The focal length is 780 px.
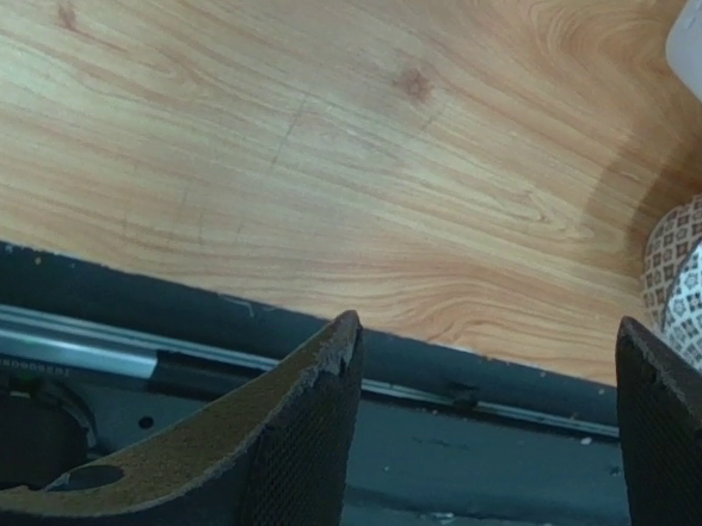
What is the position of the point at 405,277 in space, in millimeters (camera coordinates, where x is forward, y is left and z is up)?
(371, -27, -7)

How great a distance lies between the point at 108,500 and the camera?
0.219 feet

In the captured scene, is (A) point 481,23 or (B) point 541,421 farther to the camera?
(B) point 541,421

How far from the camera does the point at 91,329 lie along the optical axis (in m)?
0.354

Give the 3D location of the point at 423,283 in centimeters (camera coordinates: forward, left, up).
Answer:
(37.5, -3.6, -1.0)

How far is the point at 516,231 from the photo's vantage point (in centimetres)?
37.7

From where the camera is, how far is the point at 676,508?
0.304 feet

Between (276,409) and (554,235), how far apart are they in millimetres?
310

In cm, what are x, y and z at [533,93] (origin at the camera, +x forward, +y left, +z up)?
(34.5, -8.3, 7.8)

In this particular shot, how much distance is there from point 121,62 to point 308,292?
0.411 feet

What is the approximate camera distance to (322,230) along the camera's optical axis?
0.348 metres

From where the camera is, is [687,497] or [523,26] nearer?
[687,497]

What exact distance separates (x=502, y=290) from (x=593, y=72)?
11.8cm

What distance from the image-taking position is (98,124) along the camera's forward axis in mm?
304

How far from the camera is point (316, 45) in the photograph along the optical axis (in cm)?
31.0

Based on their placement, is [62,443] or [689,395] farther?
[62,443]

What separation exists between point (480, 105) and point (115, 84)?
149mm

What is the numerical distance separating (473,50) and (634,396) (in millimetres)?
239

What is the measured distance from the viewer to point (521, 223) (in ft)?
1.234

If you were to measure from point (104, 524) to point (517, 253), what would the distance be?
0.346 metres

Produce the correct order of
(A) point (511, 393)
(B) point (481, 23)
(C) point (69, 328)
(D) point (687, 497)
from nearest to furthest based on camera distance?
1. (D) point (687, 497)
2. (B) point (481, 23)
3. (C) point (69, 328)
4. (A) point (511, 393)

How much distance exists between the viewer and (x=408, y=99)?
33.1cm

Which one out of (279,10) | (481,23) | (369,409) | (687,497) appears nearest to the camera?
(687,497)
